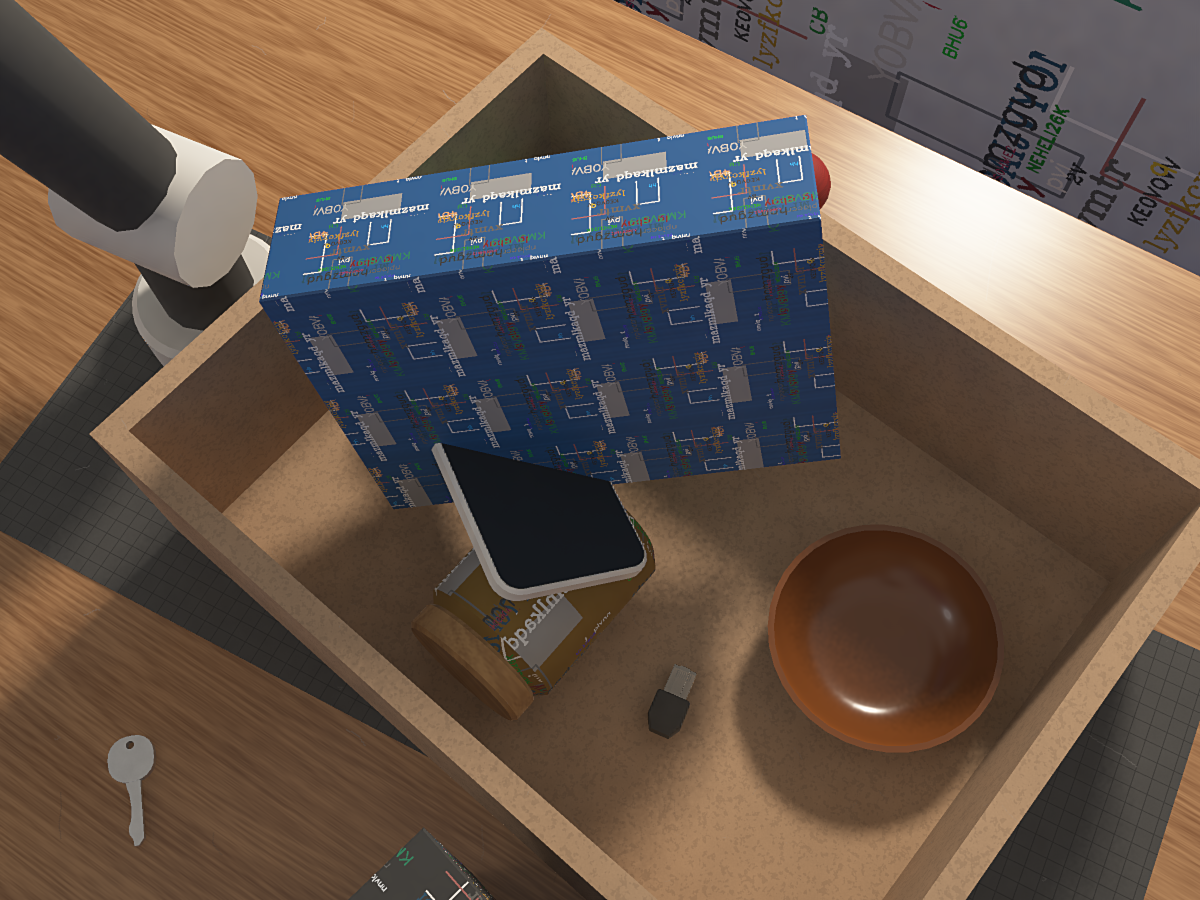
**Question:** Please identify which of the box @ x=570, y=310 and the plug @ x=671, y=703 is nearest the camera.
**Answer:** The box is nearer the lens.

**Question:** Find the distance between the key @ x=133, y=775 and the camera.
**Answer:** Roughly 604 millimetres from the viewpoint.

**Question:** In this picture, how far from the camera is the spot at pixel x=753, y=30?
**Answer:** That's 1064 millimetres.

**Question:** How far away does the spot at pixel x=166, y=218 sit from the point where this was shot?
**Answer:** Approximately 566 millimetres.

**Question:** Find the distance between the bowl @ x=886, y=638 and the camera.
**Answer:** The bowl @ x=886, y=638 sits about 621 millimetres away.

